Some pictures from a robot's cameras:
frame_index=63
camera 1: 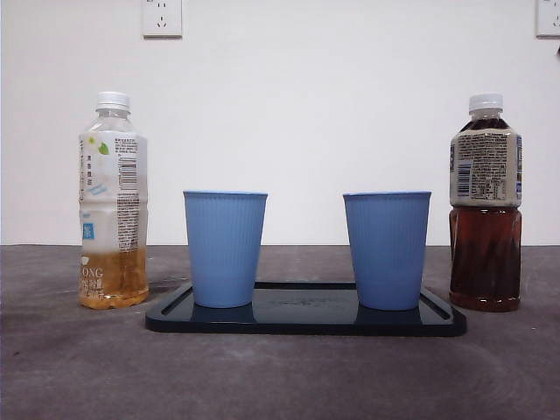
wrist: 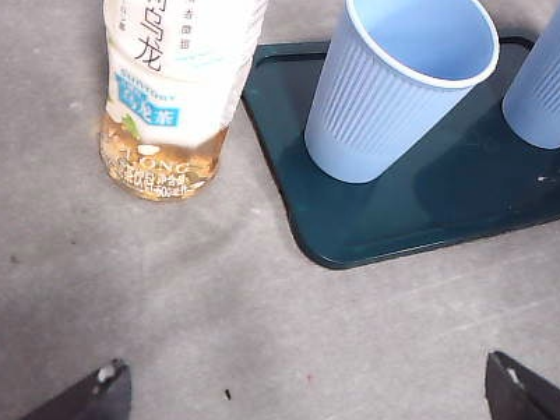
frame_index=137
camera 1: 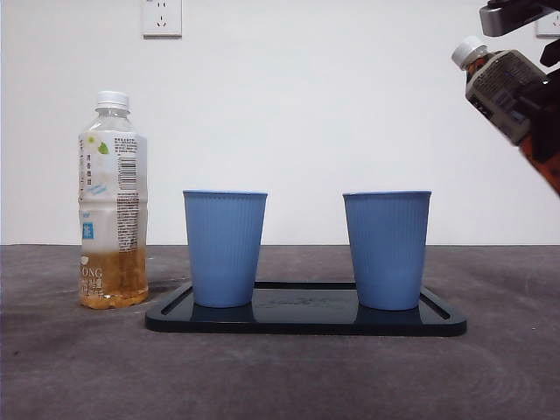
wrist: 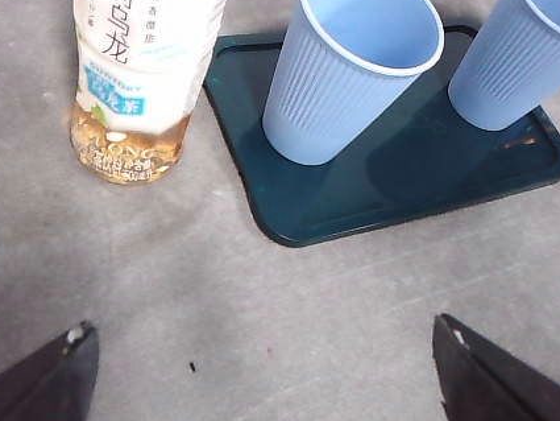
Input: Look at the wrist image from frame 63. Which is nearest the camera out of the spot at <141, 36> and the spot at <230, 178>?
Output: spot at <141, 36>
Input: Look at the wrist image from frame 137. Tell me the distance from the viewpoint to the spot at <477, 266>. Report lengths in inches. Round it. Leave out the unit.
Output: 16
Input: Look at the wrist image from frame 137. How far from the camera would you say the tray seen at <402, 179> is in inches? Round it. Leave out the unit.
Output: 16
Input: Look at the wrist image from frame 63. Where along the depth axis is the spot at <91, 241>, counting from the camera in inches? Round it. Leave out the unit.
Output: 13
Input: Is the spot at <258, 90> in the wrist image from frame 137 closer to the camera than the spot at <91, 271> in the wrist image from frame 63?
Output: no
